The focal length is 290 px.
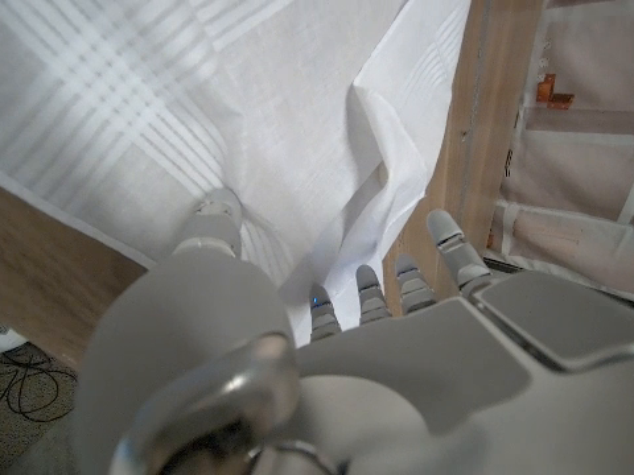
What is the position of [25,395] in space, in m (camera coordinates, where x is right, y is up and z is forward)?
(-0.893, -0.444, 0.861)

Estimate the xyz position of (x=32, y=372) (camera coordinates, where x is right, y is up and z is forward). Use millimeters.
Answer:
(-863, -377, 854)

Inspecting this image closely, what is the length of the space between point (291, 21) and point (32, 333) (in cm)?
16.5

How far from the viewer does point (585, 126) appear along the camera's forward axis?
0.566m

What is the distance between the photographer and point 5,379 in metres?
0.814

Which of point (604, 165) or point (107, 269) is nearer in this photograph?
point (107, 269)

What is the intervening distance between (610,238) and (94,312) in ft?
2.969

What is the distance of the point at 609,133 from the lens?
55.2 cm

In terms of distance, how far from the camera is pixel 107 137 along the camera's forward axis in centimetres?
10.3

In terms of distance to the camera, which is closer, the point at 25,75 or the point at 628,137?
the point at 25,75

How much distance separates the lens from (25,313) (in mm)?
103

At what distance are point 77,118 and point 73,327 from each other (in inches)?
2.98

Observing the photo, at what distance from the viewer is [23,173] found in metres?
0.092

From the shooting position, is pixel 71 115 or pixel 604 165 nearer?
pixel 71 115

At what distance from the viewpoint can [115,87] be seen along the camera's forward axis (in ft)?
0.337

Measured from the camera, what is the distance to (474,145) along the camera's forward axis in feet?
1.522

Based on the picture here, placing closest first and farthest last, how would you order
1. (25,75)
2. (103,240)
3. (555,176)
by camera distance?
(25,75) → (103,240) → (555,176)

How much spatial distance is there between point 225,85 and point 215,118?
0.044ft

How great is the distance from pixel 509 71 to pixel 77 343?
0.607 m

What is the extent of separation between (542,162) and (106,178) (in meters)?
0.789

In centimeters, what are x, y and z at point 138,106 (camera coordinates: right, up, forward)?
(-6.6, 4.4, 10.7)

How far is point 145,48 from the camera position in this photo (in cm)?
10.6

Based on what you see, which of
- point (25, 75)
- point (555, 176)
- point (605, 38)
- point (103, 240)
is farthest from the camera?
point (555, 176)
